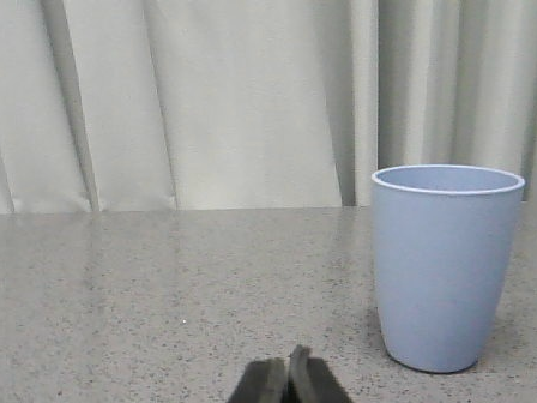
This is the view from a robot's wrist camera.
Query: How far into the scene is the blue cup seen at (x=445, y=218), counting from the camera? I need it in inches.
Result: The depth is 11.3 inches.
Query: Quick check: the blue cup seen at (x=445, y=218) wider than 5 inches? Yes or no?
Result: no
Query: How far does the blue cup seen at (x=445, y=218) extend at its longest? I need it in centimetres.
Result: About 12.1 centimetres.
